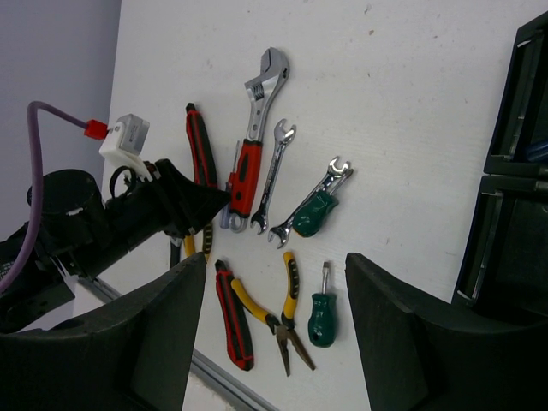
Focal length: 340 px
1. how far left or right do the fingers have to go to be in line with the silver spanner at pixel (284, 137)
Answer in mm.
right: 13 mm
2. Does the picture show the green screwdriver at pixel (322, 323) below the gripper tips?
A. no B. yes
B.
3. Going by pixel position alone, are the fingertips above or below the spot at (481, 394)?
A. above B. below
A.
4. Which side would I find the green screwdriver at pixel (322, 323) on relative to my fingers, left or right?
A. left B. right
B.
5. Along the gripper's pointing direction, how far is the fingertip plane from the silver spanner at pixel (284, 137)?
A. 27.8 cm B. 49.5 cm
A.
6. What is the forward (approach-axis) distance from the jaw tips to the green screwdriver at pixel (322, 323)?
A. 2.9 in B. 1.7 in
A.
